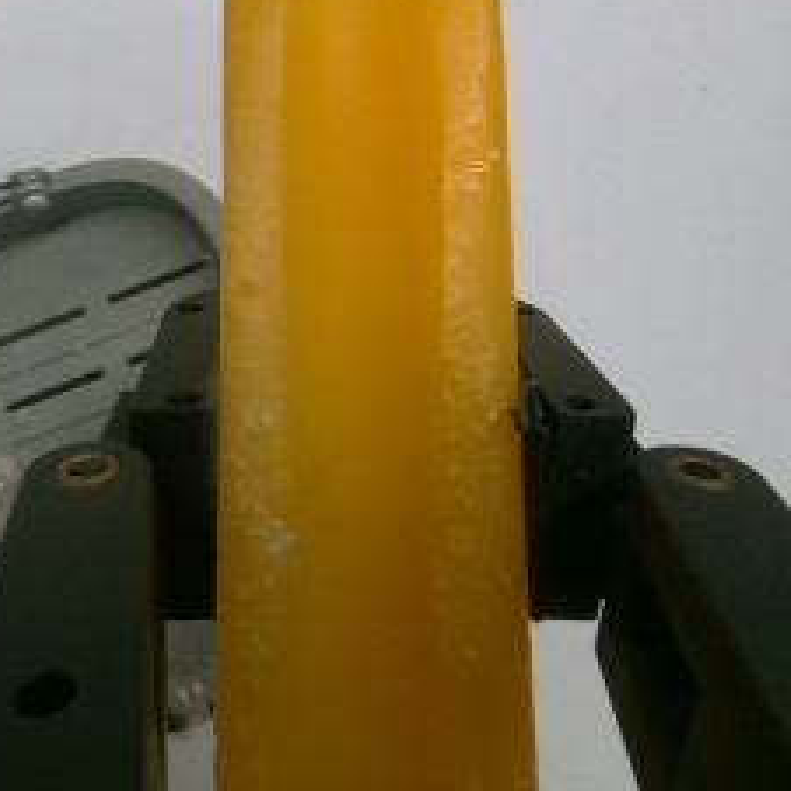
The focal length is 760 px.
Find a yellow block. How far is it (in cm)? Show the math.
Location: (376, 680)
Edge pixels: (222, 370), (516, 370)
Span in pixels = 516 − 222 = 294 px
Physical span ≈ 3.2 cm
Depth = focal length × physical span / span in pixels = 760 × 3.2 / 294 = 8.3 cm
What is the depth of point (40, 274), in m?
0.186
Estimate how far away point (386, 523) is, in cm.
7.9
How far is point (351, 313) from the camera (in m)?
0.083
